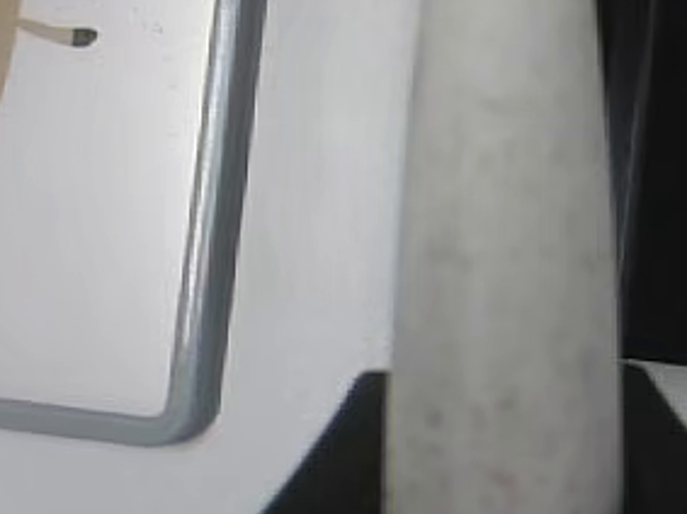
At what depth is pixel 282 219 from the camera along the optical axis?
0.319 meters

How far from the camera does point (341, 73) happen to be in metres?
0.315

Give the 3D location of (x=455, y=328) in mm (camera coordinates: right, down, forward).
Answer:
(9, 6, 94)

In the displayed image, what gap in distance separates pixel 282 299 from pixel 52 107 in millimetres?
79

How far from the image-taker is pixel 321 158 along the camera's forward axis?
1.036 ft

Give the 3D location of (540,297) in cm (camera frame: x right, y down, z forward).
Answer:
(1.5, 0.3, 9.3)

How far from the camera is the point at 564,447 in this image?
0.091m

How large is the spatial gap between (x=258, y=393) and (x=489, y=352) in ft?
0.760

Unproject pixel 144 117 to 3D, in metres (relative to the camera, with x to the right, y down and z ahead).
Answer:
(-0.051, -0.037, 0.322)

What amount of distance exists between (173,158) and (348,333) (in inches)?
2.54

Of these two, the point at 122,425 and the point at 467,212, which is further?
the point at 122,425

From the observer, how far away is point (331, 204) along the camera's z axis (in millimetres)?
315

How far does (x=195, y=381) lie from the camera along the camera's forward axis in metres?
0.318

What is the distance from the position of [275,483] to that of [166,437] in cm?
3.0

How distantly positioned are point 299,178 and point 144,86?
4.7cm

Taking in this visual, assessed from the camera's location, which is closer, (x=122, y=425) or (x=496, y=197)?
(x=496, y=197)

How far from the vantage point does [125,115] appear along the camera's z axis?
32.3 cm

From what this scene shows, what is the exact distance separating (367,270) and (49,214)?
0.280 ft

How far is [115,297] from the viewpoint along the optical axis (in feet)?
1.063

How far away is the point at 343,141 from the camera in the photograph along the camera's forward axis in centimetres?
31.4

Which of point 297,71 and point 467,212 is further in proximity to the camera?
point 297,71
